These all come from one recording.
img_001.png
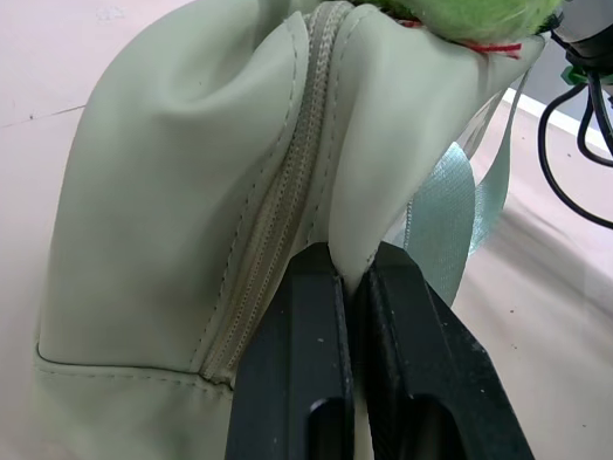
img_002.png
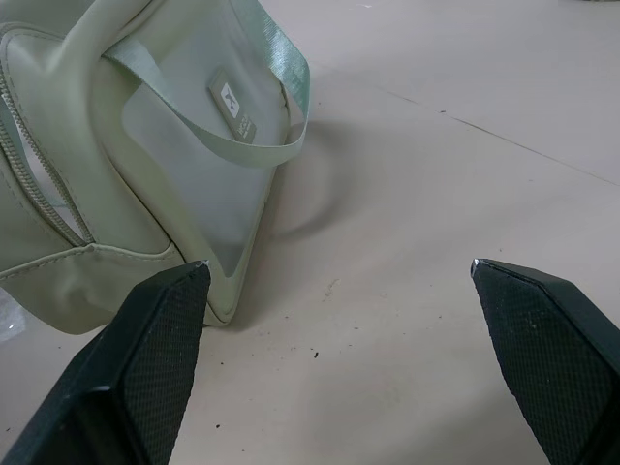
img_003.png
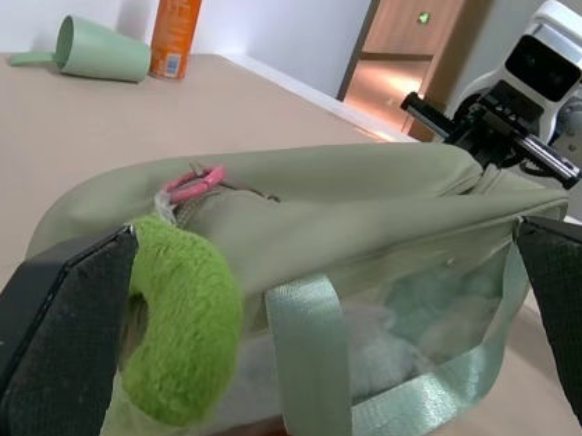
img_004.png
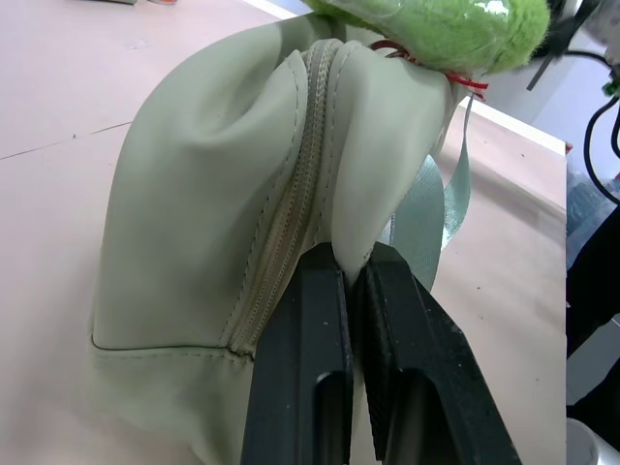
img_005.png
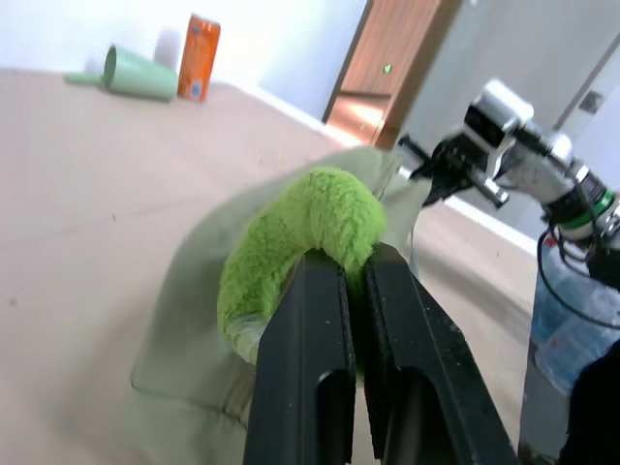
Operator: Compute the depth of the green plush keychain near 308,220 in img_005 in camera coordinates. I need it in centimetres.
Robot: 9.0
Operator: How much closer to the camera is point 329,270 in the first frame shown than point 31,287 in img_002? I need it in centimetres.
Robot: 7.2
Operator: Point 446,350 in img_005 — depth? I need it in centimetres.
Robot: 6.1
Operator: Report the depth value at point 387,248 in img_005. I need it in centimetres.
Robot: 8.3
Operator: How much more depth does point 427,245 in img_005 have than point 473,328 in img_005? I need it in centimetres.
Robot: 14.0
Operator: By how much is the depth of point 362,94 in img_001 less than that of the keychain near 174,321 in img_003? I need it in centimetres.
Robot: 2.0
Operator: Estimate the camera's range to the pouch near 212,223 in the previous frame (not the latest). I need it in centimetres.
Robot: 9.2
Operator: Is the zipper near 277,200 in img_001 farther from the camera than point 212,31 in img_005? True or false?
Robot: false
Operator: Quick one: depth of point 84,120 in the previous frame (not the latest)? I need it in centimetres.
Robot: 29.3
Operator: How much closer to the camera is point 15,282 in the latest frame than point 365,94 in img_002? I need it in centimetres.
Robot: 10.9
